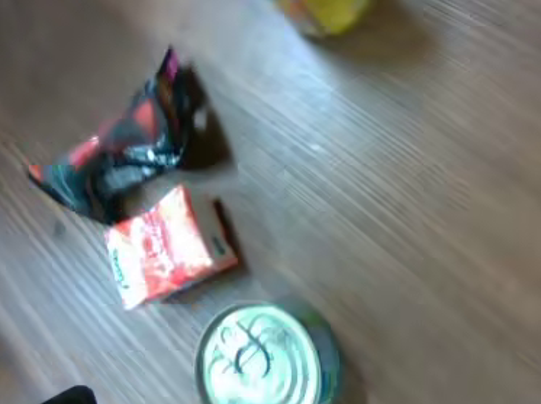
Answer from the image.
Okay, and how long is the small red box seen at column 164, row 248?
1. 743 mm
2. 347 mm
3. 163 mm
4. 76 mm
4

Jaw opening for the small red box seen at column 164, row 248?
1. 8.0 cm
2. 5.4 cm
2

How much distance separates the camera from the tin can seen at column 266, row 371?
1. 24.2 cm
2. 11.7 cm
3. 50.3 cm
1

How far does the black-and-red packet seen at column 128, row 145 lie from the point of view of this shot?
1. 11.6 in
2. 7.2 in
1

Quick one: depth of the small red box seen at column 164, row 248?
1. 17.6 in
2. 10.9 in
2

